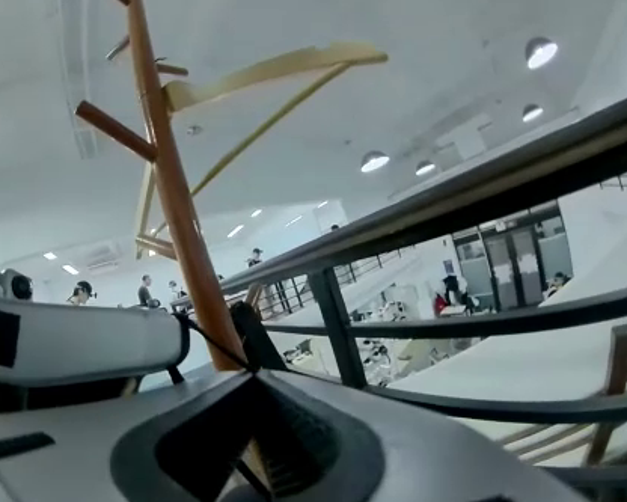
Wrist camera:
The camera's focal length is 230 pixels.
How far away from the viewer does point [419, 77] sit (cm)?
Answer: Estimated at 333.7 cm.
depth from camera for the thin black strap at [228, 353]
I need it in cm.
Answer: Its depth is about 18.8 cm.
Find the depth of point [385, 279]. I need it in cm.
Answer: Maybe 574.5 cm.
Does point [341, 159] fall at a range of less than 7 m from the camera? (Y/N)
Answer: Y
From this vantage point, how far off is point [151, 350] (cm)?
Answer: The camera is 6.6 cm from point [151, 350].
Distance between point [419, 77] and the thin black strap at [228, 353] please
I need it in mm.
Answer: About 4796 mm.
